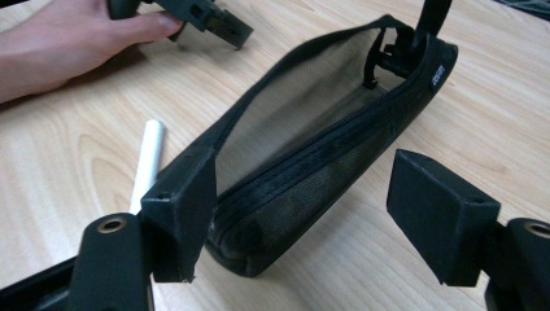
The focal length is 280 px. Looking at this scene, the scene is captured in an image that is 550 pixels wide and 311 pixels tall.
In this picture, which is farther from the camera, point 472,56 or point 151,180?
point 472,56

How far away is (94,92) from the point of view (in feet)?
0.809

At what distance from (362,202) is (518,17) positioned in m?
0.337

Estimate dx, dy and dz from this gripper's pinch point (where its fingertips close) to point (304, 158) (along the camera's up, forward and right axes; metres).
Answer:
(0.005, 0.002, 0.003)

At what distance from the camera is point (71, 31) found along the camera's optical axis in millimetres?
227

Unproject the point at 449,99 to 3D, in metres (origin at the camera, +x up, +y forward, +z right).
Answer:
(0.050, 0.251, 0.157)

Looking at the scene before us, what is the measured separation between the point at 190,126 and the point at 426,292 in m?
0.196

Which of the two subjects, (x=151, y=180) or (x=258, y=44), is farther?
(x=258, y=44)

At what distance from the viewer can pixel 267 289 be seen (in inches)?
6.22

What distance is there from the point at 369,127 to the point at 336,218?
0.221ft

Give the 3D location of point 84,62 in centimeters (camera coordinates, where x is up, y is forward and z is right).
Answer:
(7.9, 23.8, -16.1)

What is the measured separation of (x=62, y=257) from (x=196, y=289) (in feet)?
0.274

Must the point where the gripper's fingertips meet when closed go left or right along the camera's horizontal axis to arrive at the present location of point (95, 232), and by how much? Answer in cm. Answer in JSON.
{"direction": "left", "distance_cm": 4.9}

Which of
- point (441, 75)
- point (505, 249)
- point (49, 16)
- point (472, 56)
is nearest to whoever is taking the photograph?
point (505, 249)

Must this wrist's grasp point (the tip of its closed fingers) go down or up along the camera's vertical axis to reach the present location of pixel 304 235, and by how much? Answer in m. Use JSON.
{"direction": "down", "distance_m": 0.044}

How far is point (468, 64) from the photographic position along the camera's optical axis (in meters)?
0.281

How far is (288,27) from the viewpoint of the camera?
312 mm

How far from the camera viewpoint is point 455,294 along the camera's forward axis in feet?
0.518

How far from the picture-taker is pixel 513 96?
0.255 m

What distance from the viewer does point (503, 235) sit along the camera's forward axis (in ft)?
0.215

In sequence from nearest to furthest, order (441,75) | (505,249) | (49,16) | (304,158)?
(505,249)
(304,158)
(441,75)
(49,16)

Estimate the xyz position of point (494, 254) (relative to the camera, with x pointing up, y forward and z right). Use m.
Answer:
(-0.023, 0.065, 0.051)

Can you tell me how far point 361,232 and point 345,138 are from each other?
77mm

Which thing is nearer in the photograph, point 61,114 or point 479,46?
point 61,114

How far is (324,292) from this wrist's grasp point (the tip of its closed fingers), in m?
0.086

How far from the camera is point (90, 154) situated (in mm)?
208
